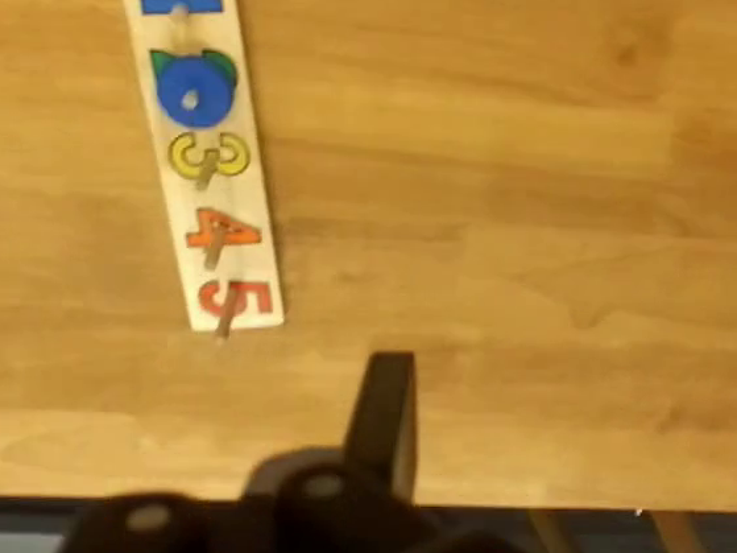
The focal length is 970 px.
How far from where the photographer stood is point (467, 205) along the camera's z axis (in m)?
0.565

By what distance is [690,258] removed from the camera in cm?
58.1

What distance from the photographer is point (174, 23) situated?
515 millimetres

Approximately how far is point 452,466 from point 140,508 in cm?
57.3

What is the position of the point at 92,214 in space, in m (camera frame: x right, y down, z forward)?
(-0.153, -0.035, 0.573)

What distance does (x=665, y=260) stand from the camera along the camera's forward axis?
0.581 meters

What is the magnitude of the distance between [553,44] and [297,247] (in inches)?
7.46

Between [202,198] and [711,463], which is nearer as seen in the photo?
[202,198]

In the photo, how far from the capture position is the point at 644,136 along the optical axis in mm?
541

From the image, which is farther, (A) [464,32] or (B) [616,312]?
(B) [616,312]

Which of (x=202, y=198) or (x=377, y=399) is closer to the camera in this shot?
(x=377, y=399)

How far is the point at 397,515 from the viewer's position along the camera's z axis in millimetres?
108

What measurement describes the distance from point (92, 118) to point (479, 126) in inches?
8.17

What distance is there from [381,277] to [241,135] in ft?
0.389

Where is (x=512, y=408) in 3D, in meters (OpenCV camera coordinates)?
(0.096, 0.088, 0.639)

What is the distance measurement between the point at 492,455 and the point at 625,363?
11.4 cm

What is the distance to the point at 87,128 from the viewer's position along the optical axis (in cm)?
54.8

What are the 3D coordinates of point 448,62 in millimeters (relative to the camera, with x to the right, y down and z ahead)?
(44, -116, 523)

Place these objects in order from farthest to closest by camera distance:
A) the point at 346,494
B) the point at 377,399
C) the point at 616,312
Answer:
1. the point at 616,312
2. the point at 377,399
3. the point at 346,494

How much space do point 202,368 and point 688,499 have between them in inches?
13.95

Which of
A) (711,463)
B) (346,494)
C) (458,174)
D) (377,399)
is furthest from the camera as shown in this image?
(711,463)

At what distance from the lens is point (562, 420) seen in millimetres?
644

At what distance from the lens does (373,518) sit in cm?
10.8
